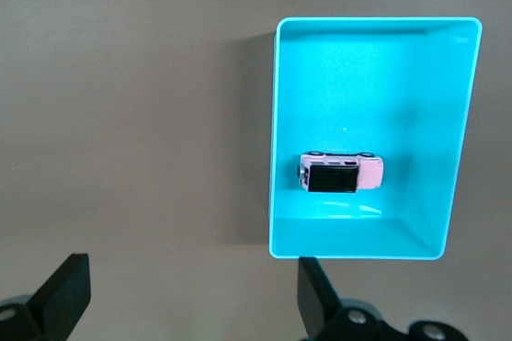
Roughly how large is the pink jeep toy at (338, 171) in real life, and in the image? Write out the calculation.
Physical size ≈ 12.6 cm
Opposite edges: (298, 171), (382, 172)
Size in the image = √((382 - 298)² + (172 - 171)²) = 84 px
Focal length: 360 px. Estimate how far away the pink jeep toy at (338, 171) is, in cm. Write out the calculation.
Distance from the camera = focal length · physical size / size in the image = 360 · 12.6 / 84 = 54.0 cm
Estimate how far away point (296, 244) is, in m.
0.52
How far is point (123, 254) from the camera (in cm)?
61.7
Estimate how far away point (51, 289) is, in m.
0.12
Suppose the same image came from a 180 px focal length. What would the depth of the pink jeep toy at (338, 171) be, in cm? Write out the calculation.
Distance from the camera = focal length · physical size / size in the image = 180 · 12.6 / 84 = 27.0 cm
